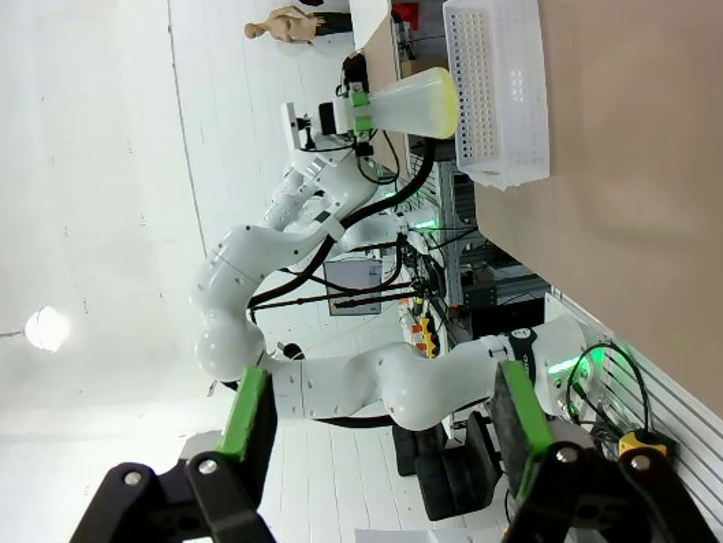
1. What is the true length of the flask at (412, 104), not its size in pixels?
120 mm or so.
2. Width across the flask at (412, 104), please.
I'd estimate 81 mm.
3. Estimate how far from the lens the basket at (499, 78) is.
The depth is 597 mm.
